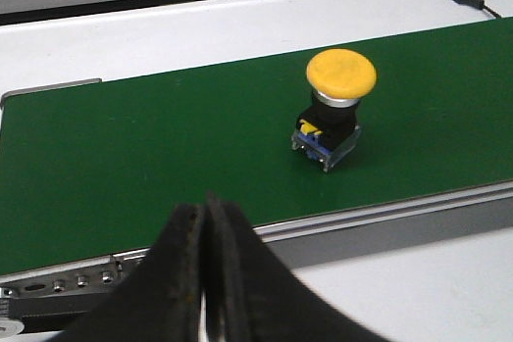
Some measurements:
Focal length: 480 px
the yellow button at column 339, row 73 width, estimated (metres) ... 0.037
camera range to the yellow button at column 339, row 73 (metres) ... 0.273
